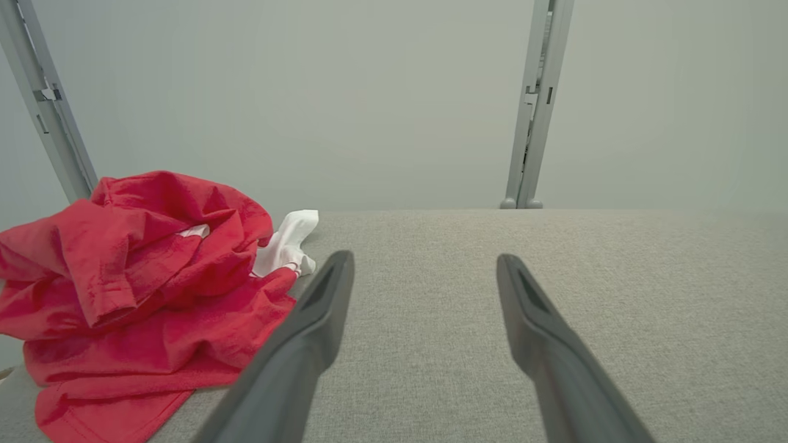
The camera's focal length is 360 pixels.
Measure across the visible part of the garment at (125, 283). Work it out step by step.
True span ≈ 14.1 cm
Endpoints: (67, 207), (204, 386)
Span in pixels = √((204 - 67)² + (386 - 207)²) = 225 px
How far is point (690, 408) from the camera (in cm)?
24.7
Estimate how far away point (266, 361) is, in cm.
7.0
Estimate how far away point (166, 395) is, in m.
0.246
